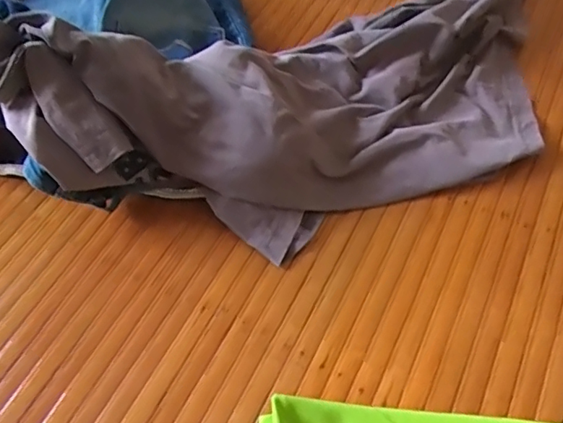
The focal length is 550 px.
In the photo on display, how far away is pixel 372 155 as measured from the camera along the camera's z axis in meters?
0.486

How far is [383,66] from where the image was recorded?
545 millimetres

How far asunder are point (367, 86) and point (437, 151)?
99 millimetres

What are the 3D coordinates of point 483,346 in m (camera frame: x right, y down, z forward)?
(0.147, 0.098, 0.413)

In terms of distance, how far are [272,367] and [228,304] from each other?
6.1cm

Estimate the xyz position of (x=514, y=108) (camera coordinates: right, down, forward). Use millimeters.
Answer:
(223, -99, 534)

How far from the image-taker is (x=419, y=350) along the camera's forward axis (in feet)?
1.353

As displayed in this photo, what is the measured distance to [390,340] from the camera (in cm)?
41.7

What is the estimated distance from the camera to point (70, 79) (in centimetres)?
42.0

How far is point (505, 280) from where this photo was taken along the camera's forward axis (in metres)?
0.440

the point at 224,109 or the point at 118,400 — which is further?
the point at 224,109

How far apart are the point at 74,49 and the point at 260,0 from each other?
279 mm

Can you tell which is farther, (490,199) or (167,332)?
(490,199)

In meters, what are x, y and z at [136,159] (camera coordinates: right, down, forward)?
(-0.121, -0.044, 0.452)

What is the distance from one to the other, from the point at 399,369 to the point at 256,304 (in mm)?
116

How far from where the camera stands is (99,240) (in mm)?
469

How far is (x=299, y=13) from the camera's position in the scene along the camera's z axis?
62.9 cm

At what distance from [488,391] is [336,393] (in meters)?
0.106

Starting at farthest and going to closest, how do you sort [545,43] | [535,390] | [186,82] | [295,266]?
1. [545,43]
2. [186,82]
3. [295,266]
4. [535,390]

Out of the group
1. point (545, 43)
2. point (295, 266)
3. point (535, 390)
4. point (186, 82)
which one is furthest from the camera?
point (545, 43)

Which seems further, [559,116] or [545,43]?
[545,43]

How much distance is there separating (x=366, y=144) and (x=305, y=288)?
0.479 ft

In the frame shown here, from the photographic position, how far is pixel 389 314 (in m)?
0.429
